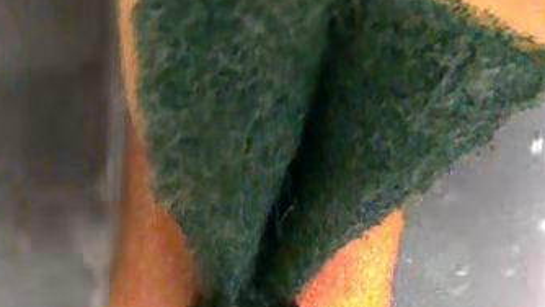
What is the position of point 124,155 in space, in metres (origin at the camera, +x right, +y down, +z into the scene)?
(-0.024, 0.000, 0.087)

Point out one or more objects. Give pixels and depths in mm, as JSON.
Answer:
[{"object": "folded orange-and-green sponge", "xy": [322, 113], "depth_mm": 76}]

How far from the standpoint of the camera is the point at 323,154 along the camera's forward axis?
7.9cm

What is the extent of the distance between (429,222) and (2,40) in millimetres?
82

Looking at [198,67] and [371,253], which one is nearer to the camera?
[198,67]

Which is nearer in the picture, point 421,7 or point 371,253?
point 421,7

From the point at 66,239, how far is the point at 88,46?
3.5 cm

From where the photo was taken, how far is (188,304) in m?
0.09

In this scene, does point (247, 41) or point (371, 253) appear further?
point (371, 253)

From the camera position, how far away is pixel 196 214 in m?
0.08

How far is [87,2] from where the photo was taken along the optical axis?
81 millimetres

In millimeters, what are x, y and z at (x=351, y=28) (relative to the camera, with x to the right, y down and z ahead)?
(10, -16, 70)

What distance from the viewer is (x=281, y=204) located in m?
0.08

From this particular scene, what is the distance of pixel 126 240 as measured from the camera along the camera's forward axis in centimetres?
8.7

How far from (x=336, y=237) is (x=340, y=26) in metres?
0.03

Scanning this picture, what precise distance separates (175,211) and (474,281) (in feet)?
0.21

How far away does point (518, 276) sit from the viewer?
0.11 m

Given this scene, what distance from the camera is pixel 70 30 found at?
82 mm
